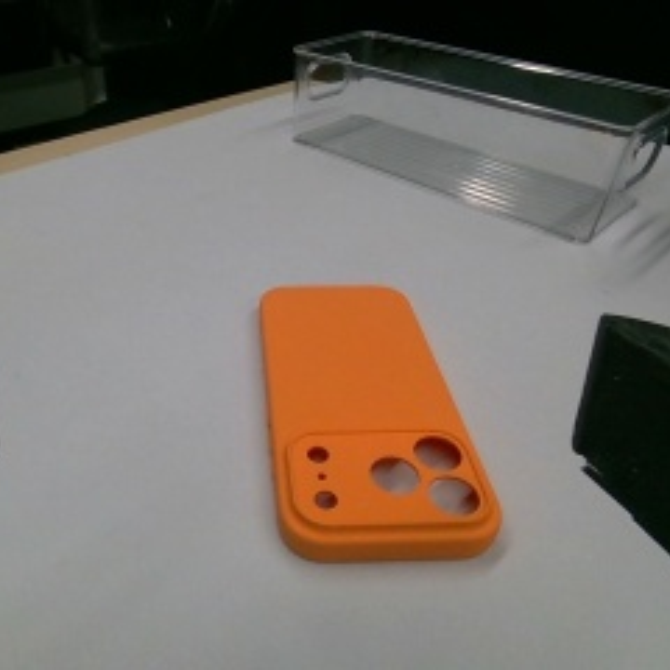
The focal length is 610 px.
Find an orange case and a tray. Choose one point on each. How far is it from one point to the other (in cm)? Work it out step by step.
Orange case: at (383, 489), depth: about 21.2 cm
Tray: at (531, 138), depth: about 37.1 cm
Gap across the image: about 21.7 cm
Depth gap = 37.1 - 21.2 = 15.9 cm
Straight-line distance = sqrt(gap across the image^2 + depth gap^2) = sqrt(21.7^2 + 15.9^2) = 26.9 cm
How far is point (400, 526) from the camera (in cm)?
19.6
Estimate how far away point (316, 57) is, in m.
0.461
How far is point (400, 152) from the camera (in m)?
0.450
